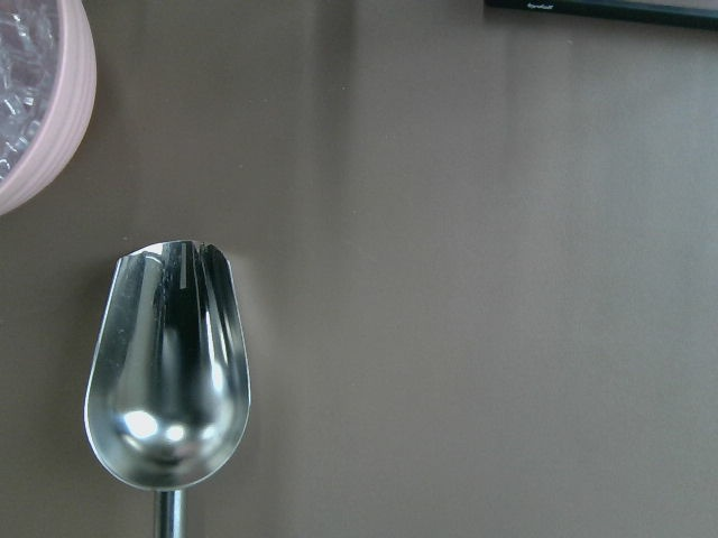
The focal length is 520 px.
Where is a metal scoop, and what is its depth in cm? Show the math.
Location: (168, 387)
Edge pixels: (150, 489), (199, 244)
Size in pixels = √((199 − 150)² + (489 − 244)²) = 250 px
True size ≈ 14.9 cm
Depth = focal length × true size / size in pixels = 520 × 14.9 / 250 = 31.0 cm
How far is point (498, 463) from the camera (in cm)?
34.7
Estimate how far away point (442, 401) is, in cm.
34.5
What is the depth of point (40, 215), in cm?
33.8
